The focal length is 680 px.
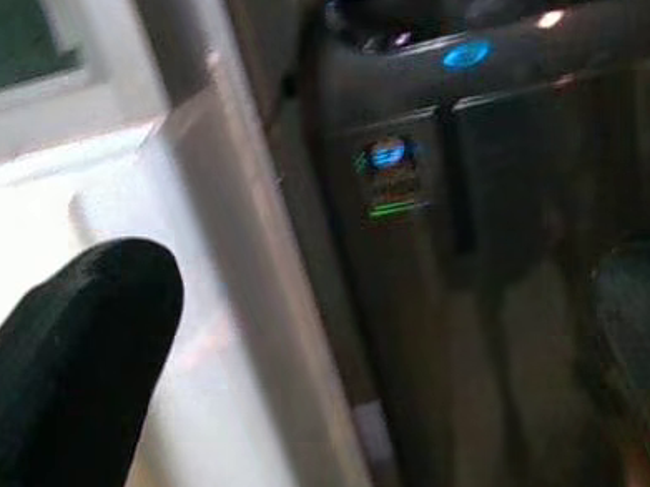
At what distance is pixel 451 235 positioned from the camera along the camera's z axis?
499 millimetres

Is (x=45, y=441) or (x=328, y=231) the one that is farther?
(x=328, y=231)

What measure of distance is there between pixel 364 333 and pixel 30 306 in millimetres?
480

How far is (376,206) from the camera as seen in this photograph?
499mm

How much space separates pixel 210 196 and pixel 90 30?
0.10 m

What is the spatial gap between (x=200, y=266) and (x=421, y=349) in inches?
10.32

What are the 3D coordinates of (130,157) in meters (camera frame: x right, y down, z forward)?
(-0.092, -0.041, 0.319)

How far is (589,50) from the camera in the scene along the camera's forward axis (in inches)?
17.52

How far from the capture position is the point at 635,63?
0.45m

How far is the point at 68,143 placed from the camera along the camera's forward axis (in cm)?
33.4

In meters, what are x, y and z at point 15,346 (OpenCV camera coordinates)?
(-0.032, 0.011, 0.070)

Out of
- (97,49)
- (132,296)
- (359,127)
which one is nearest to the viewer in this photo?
(132,296)

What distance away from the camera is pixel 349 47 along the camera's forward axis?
0.47m

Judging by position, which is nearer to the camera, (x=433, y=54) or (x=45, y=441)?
(x=45, y=441)

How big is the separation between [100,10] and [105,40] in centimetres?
1.4

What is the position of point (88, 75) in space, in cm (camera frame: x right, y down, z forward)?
(-11.4, -8.1, 32.3)

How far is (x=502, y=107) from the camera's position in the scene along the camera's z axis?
1.511 feet

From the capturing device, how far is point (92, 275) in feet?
0.27

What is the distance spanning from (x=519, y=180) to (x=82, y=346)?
44.3 centimetres

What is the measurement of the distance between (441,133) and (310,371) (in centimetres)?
19.0

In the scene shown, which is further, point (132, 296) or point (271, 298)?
point (271, 298)

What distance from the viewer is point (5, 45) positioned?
33.5 centimetres

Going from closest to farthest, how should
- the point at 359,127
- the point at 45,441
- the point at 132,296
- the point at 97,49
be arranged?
the point at 45,441 → the point at 132,296 → the point at 97,49 → the point at 359,127
